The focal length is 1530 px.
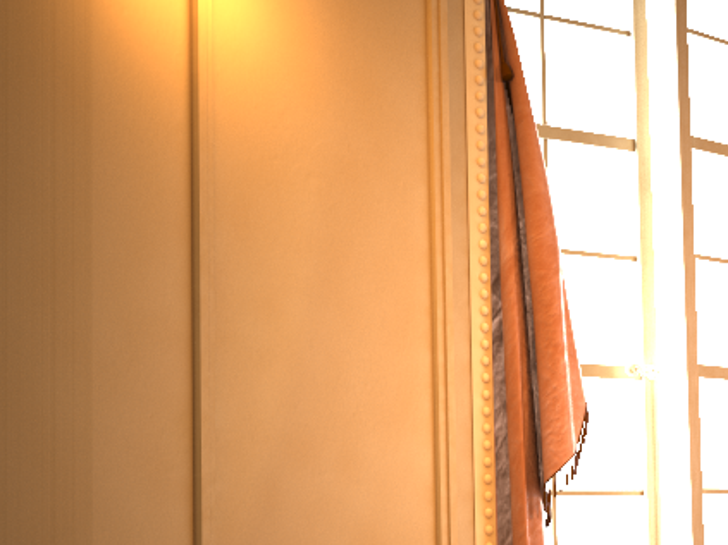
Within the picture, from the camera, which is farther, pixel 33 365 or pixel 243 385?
pixel 243 385

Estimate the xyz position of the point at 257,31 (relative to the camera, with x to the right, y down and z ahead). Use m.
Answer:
(-0.20, -0.48, 3.22)

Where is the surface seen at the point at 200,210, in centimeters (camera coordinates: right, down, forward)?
(-30, -11, 300)

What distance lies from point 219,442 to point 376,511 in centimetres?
44

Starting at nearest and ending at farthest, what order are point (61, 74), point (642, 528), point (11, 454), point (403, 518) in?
point (11, 454), point (61, 74), point (403, 518), point (642, 528)

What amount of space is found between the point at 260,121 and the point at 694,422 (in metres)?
1.45

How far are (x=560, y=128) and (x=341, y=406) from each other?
3.86 feet

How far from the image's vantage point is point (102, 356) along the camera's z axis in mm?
2790

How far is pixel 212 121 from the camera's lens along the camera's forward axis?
3.07 m

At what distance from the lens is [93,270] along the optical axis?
2.80 metres

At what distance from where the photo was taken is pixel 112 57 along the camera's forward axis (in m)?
2.91

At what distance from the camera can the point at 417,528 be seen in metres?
3.32

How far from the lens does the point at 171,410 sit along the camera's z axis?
2.91m

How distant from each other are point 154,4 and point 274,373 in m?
0.73

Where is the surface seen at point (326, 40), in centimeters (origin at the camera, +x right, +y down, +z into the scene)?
(-7, -49, 336)

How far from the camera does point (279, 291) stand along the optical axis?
3.16m

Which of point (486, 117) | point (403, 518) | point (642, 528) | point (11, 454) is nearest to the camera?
point (11, 454)

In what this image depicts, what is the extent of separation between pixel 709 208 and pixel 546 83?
1.82ft

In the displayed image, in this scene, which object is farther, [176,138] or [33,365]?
[176,138]

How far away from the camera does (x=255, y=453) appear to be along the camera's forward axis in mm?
3052

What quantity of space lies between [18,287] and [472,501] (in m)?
1.21

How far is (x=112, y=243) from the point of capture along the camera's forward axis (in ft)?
9.35

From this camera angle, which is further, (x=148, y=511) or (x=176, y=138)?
(x=176, y=138)
